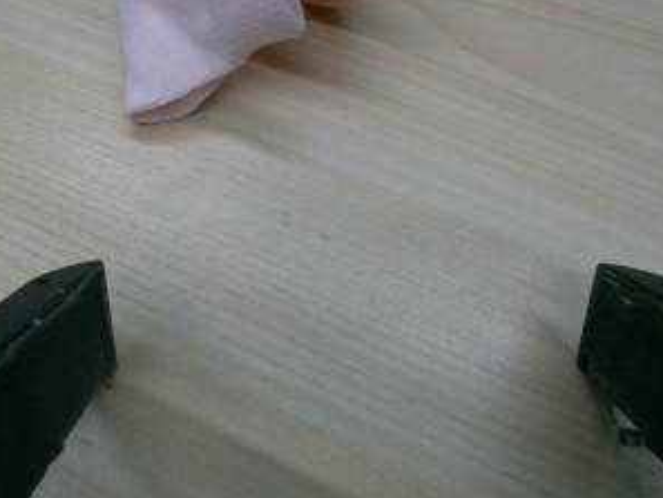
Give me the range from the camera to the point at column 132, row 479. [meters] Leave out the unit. 0.088
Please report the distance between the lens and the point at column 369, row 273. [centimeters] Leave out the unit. 10.9
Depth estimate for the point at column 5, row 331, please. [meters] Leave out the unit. 0.059
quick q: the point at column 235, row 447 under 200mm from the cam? Yep
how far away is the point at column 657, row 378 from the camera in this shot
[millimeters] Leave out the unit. 74
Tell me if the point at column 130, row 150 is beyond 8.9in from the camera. Nope
